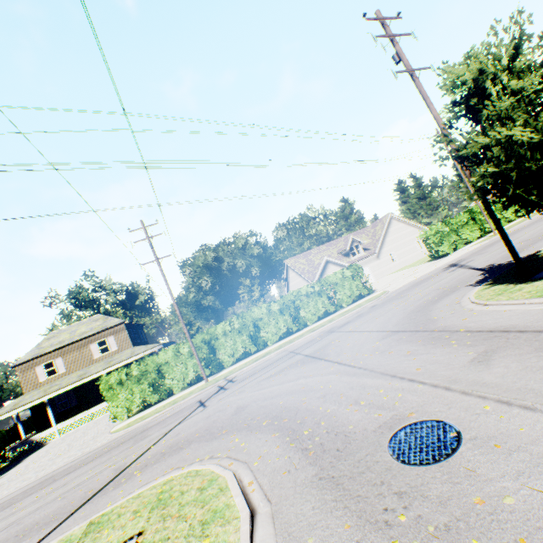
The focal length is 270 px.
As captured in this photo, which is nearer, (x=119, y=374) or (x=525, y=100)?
(x=525, y=100)

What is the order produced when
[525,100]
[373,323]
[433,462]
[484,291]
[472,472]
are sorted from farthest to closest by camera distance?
1. [373,323]
2. [484,291]
3. [525,100]
4. [433,462]
5. [472,472]

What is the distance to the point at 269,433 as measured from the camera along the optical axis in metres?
7.02

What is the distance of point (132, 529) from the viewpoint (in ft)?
17.8

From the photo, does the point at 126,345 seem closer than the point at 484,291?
No

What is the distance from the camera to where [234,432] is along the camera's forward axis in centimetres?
807

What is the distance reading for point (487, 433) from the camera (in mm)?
3951

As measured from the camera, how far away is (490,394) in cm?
475

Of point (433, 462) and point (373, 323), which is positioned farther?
point (373, 323)

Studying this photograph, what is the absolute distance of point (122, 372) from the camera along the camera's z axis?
59.3 ft

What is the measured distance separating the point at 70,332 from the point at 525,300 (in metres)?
37.0

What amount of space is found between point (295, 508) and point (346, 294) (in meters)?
20.5

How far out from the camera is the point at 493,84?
702 cm

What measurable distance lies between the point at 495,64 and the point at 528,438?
825 cm

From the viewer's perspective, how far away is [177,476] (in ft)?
22.2

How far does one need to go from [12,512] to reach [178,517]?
10054 millimetres

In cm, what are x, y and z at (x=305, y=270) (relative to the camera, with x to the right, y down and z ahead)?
(446, -17, 3609)

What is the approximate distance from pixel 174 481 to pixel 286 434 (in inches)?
116

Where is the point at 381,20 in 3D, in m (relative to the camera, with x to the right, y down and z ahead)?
(4.51, -10.30, 11.16)

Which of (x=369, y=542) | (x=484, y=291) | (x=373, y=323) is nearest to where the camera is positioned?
(x=369, y=542)

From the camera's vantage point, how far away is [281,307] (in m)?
21.8

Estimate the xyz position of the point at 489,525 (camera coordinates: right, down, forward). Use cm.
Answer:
(225, 263, 281)

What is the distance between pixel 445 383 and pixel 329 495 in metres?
3.32
